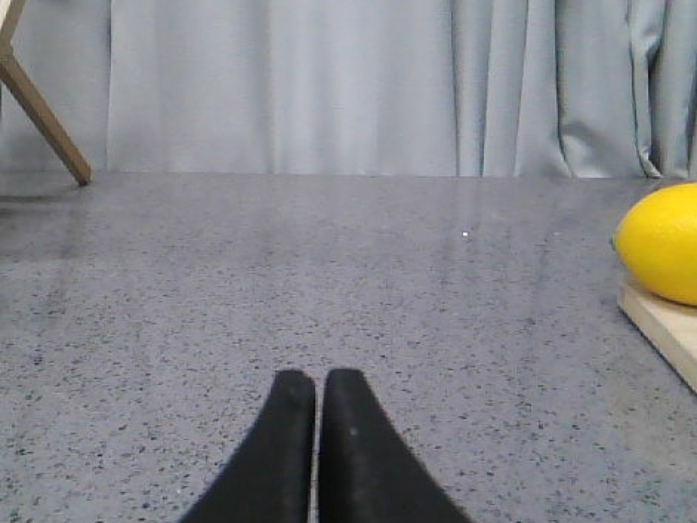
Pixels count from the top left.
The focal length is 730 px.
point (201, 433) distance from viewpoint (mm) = 319
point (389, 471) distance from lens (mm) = 81
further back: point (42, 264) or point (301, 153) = point (301, 153)
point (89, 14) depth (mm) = 718
